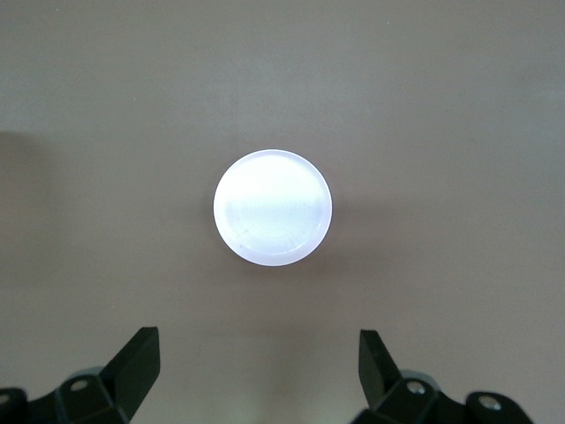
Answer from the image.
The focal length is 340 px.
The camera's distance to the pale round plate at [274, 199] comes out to 0.550 m.
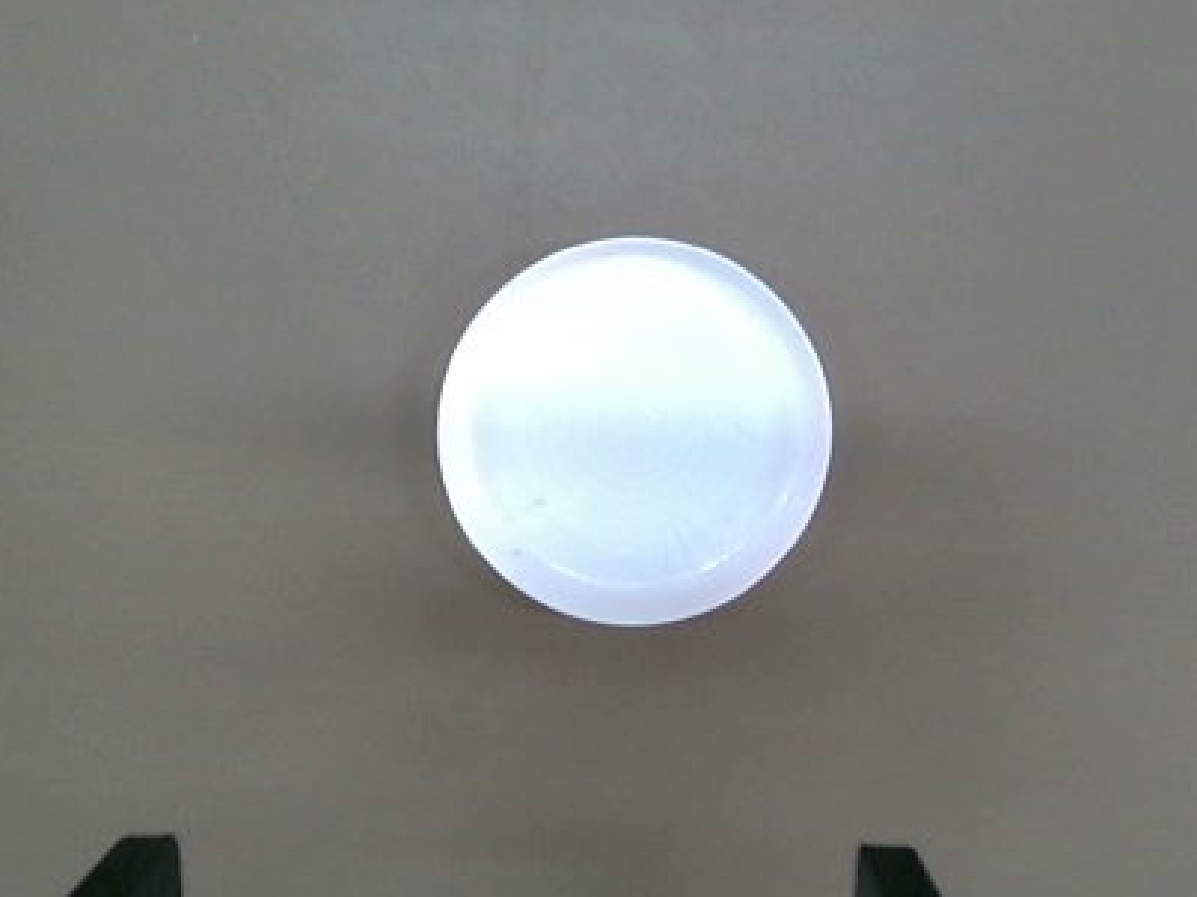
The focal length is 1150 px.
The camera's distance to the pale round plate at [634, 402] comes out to 0.554 m.
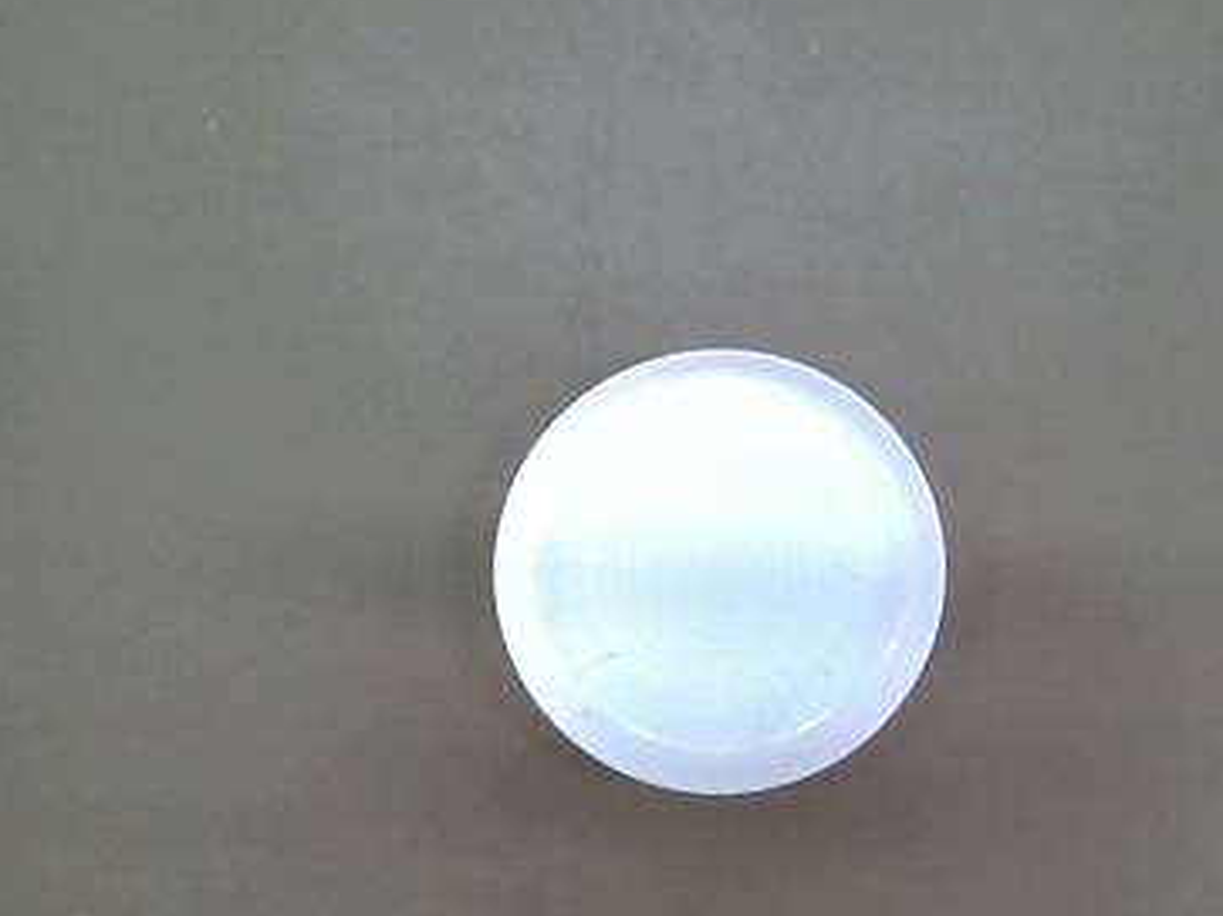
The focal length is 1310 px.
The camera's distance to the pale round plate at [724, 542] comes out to 0.551 m.
